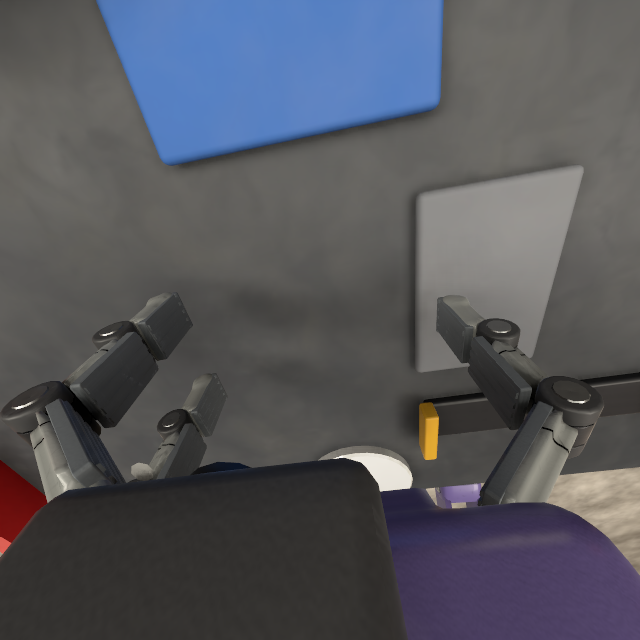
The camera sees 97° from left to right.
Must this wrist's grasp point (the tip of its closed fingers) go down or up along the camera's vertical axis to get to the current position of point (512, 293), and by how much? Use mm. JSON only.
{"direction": "up", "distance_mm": 22}

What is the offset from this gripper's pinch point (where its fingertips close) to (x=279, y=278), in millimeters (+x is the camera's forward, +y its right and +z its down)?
(15, -23, -32)

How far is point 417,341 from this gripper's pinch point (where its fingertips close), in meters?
0.074

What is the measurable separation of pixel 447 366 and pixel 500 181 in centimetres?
11.5

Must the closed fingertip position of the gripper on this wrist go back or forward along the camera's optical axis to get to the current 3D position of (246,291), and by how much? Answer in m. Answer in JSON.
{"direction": "forward", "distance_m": 0.020}

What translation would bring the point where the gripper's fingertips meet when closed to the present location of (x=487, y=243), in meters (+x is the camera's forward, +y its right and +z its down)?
(-0.003, 0.092, -0.048)

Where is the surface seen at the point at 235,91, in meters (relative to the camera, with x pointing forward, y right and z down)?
(0.118, -0.035, -0.096)

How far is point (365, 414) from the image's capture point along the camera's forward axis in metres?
0.231

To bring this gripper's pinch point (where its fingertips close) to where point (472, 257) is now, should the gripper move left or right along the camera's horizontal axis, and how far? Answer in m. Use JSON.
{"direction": "right", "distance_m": 0.086}

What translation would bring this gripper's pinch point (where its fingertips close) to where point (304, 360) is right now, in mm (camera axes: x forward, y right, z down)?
(48, -10, 22)

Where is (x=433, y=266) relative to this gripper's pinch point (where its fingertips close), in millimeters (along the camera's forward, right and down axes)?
(4, 65, -37)

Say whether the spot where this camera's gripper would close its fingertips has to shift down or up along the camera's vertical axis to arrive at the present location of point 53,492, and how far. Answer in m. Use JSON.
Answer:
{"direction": "down", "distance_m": 0.030}

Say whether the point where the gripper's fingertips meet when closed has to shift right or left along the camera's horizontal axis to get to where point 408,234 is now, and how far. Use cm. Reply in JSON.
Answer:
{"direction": "right", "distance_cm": 5.1}

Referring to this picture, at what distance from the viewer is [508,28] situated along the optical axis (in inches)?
4.51

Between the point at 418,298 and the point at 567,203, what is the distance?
0.084m

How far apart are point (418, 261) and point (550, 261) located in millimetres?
73

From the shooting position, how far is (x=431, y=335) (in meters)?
0.182

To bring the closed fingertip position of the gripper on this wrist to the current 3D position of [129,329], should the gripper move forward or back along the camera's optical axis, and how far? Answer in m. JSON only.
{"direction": "back", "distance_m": 0.042}

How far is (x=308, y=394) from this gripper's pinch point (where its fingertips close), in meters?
0.083

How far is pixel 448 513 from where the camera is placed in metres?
0.039
